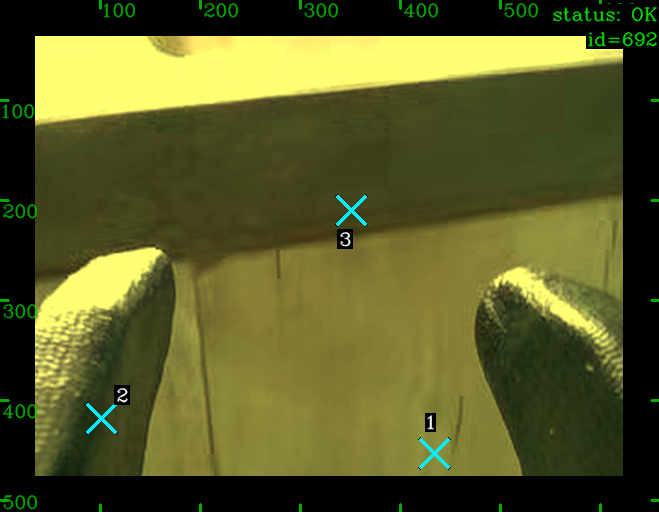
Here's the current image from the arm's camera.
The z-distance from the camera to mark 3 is 442 mm.
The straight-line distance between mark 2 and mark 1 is 552 mm.
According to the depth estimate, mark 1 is 590 mm from the camera.
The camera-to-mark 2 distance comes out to 65 mm.
